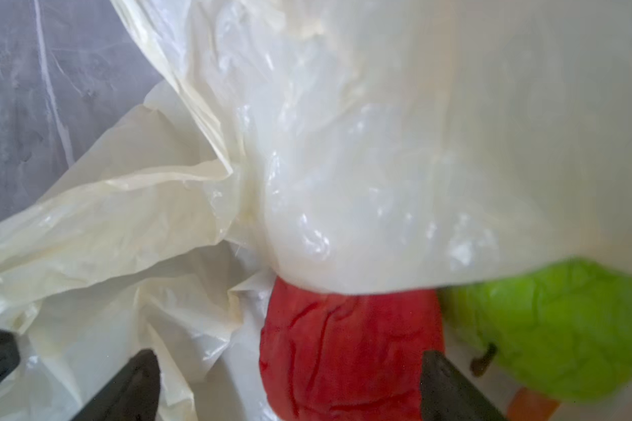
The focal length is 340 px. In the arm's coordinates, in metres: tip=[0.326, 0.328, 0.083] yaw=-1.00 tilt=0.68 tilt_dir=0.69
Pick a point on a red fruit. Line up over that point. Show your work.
Red fruit: pixel (344, 347)
Where the gripper would land: (291, 355)
Error right in the picture ≈ 0.016 m
Error up in the picture ≈ 0.003 m
Picture right, in the arm's axes = (cos(yaw), sin(yaw)) = (cos(-1.00), sin(-1.00)) = (0.540, -0.841)
Picture up, in the arm's axes = (-sin(yaw), cos(yaw)) = (0.841, 0.540)
Move = error right * picture right + error up * picture up = 0.016 * (0.540, -0.841) + 0.003 * (0.841, 0.540) = (0.011, -0.012) m
Goal = tip + move = (0.326, 0.328) + (0.011, -0.012) = (0.337, 0.316) m
Distance to move = sqrt(0.011^2 + (-0.012)^2) = 0.016 m
Lined up to begin with (within 0.02 m)? 0.016 < 0.02, so yes
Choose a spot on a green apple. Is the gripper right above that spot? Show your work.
Green apple: pixel (563, 322)
Where the gripper would land: (291, 355)
Error right in the picture ≈ 0.087 m
Error up in the picture ≈ 0.010 m
Picture right, in the arm's axes = (cos(yaw), sin(yaw)) = (cos(-1.00), sin(-1.00)) = (0.540, -0.841)
Picture up, in the arm's axes = (-sin(yaw), cos(yaw)) = (0.841, 0.540)
Move = error right * picture right + error up * picture up = 0.087 * (0.540, -0.841) + 0.010 * (0.841, 0.540) = (0.055, -0.068) m
Goal = tip + move = (0.326, 0.328) + (0.055, -0.068) = (0.381, 0.260) m
Distance to move = sqrt(0.055^2 + (-0.068)^2) = 0.087 m
Lined up (within 0.02 m)? 0.087 >= 0.02, so no
